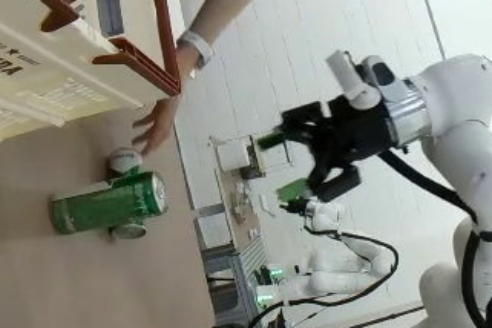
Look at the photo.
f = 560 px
Prompt: What is the distance between the camera and the can at x=129, y=198?
Response: ~58.0 cm.

Prompt: Quick check: width of the can at x=129, y=198?
Response: ~4.9 cm.

